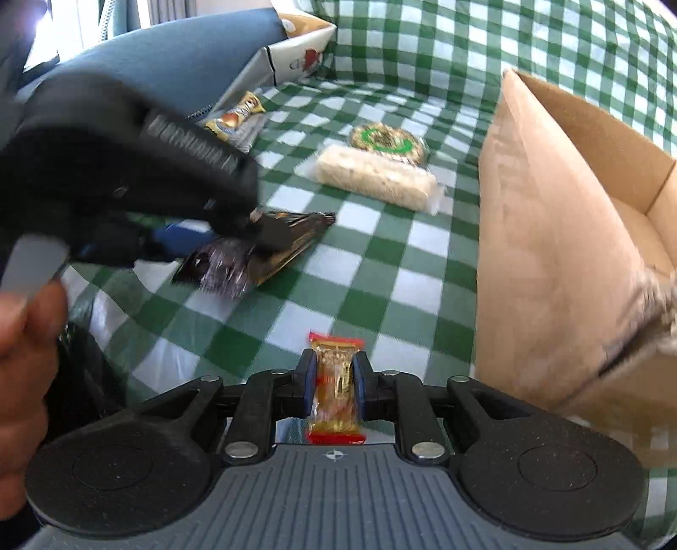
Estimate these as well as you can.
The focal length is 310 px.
**Question:** What depth would a depth sensor at the camera report for the spot at (436, 119) in centimeters?
**Answer:** Its depth is about 42.6 centimeters.

**Question:** Estimate, in the real 3D scene, the distance from the spot at (419, 158) to the spot at (323, 165). Measure in centimeters.
**Answer:** Best guess: 10.6 centimeters.

**Question:** Guess how far the spot at (225, 212) is from the lens. Measure in centimeters.
**Answer:** The camera is 10.1 centimeters from the spot at (225, 212).

**Question:** what depth is the spot at (485, 31) at
Measure in centimeters.
**Answer:** Looks like 38.1 centimeters.

**Question:** In terms of distance to the camera, which is greater: the spot at (419, 158) or the spot at (92, 333)?
**Answer:** The farther one is the spot at (419, 158).

**Question:** Say which is more distant from the camera: the spot at (323, 165) or the spot at (182, 369).
**Answer:** The spot at (323, 165), by depth.

